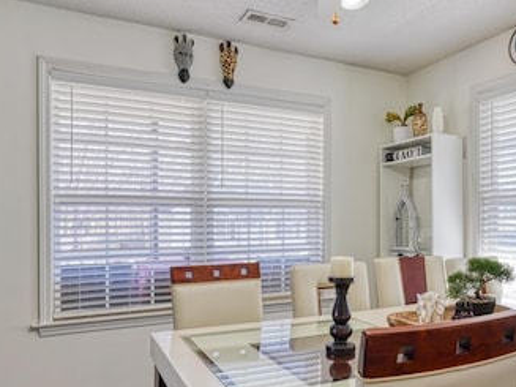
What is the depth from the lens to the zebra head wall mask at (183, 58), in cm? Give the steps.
Edge pixels: (184, 33), (182, 83)
Real span across the line of sight ≈ 34.5 cm
Span in the image = √((184 − 182)² + (83 − 33)²) = 50 px
Focal length ≈ 470 px
Distance = focal length × real span ÷ span in the image = 470 × 34.5 ÷ 50 = 324.3 cm
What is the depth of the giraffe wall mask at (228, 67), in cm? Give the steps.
Edge pixels: (228, 40), (230, 88)
Real span across the line of sight ≈ 34.7 cm
Span in the image = √((230 − 228)² + (88 − 40)²) = 48 px
Distance = focal length × real span ÷ span in the image = 470 × 34.7 ÷ 48 = 339.8 cm
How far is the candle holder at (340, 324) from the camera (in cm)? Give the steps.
Edge pixels: (340, 277), (340, 360)
Real span across the line of sight ≈ 31.9 cm
Span in the image = 360 − 277 = 83 px
Distance = focal length × real span ÷ span in the image = 470 × 31.9 ÷ 83 = 180.6 cm
